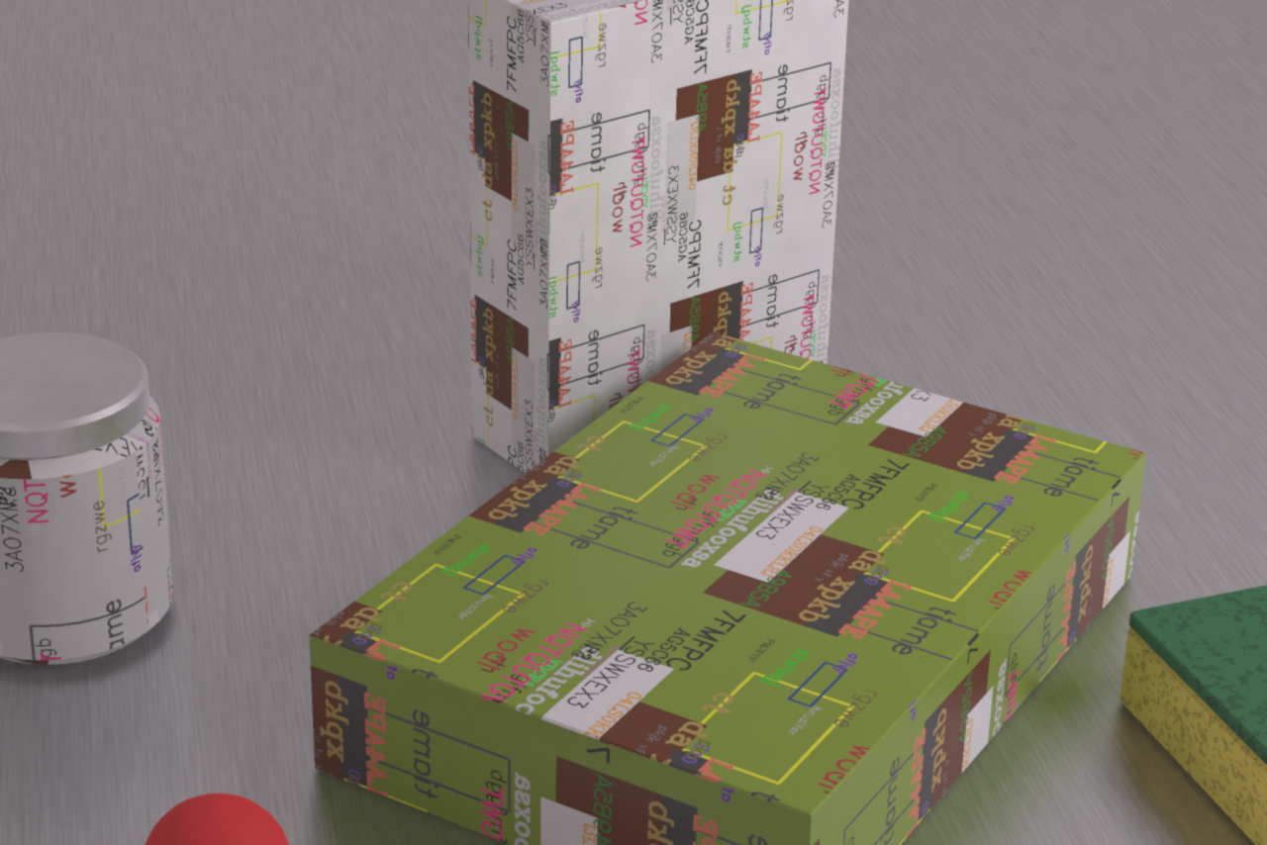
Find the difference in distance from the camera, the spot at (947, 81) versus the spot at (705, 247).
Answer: 0.446 meters.
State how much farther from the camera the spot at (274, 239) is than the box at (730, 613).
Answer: 0.423 meters.
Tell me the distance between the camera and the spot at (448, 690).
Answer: 0.943 meters.
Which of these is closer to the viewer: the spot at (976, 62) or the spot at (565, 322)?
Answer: The spot at (565, 322).
